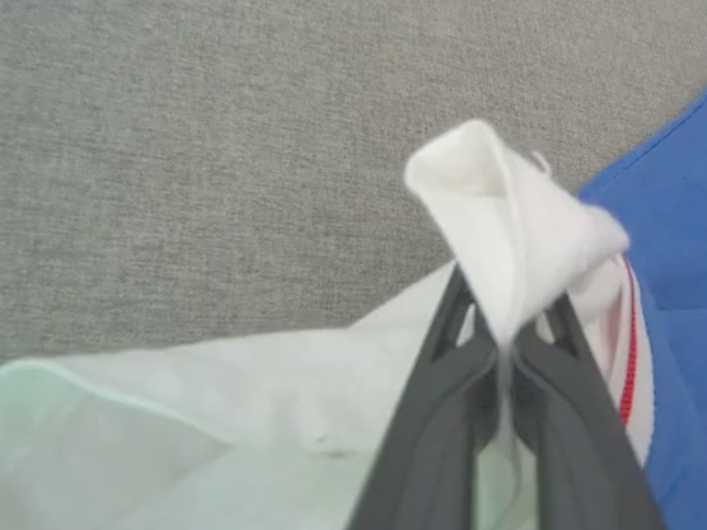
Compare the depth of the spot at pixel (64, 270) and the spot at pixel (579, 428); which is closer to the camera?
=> the spot at pixel (579, 428)
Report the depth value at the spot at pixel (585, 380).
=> 7.3 cm
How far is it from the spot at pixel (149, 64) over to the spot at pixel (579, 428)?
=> 16.1 cm
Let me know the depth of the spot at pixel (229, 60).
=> 19.2 cm
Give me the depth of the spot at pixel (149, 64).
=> 18.6 cm
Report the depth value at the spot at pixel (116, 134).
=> 17.8 cm
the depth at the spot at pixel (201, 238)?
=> 17.5 cm
